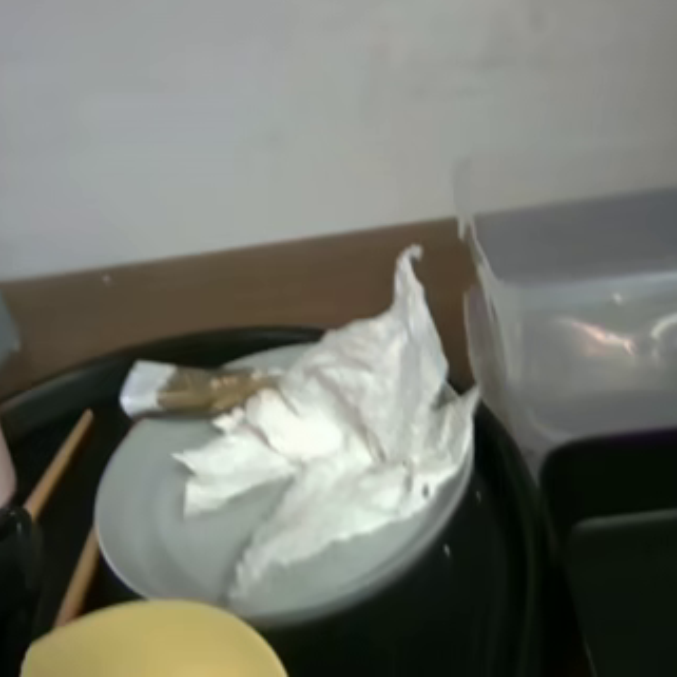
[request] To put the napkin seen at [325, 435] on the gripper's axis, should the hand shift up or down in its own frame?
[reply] It's down.
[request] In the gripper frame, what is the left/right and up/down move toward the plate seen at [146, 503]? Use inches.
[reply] Move 4 in to the left and 7 in down.
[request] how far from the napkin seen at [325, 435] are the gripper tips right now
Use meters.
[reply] Approximately 0.25 m.
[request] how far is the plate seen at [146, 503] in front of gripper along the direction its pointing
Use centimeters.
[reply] Roughly 20 cm.
